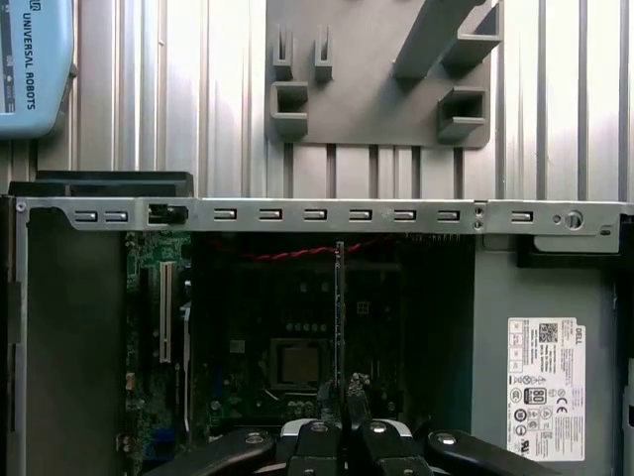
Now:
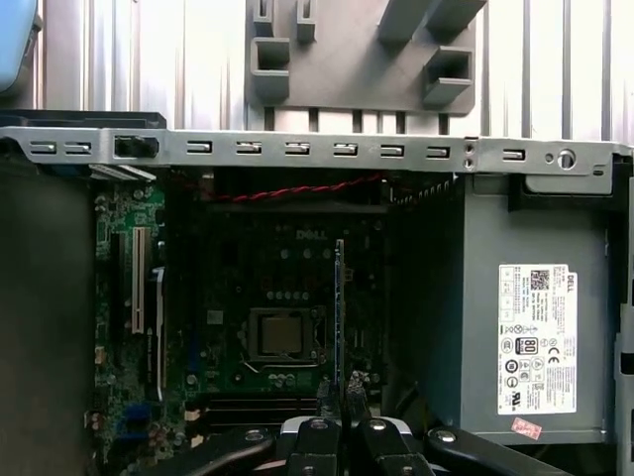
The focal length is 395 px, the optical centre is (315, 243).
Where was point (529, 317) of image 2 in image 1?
[537, 369]
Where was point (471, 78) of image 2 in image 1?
[485, 116]
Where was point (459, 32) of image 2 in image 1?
[473, 66]
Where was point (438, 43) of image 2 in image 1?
[452, 79]
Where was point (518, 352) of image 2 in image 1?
[527, 402]
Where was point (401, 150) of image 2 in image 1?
[413, 214]
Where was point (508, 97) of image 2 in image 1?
[523, 130]
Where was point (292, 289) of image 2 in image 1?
[311, 321]
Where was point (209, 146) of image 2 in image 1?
[234, 213]
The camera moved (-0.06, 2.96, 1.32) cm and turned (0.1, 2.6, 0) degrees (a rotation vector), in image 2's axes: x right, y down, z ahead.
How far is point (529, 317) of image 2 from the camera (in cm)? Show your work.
Same point in image 1: (537, 369)
Lens distortion: small
Without the rotation = (537, 369) rotated by (-0.1, -2.6, 0) degrees = (514, 367)
Parallax in y = 367 - 317 = 50 px
Pixels from centre = 367 - 243 = 124 px
Depth = (focal length · move down - pixels from centre · move ahead) / parallax = (395 · 2.96 - 124 · 1.32) / 50 = (1169.2 - 163.68) / 50 = 1005.52 / 50 = 20.1 cm
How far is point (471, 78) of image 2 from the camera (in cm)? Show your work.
Same point in image 1: (485, 116)
Lens distortion: small
Without the rotation = (485, 116) rotated by (-0.1, -2.6, 0) degrees = (464, 119)
Parallax in y = 119 - 78 = 41 px
Pixels from centre = 119 - 243 = -124 px
Depth = (focal length · move down - pixels from centre · move ahead) / parallax = (395 · 2.96 - (-124) · 1.32) / 41 = (1169.2 - (-163.68)) / 41 = 1332.88 / 41 = 32.5 cm
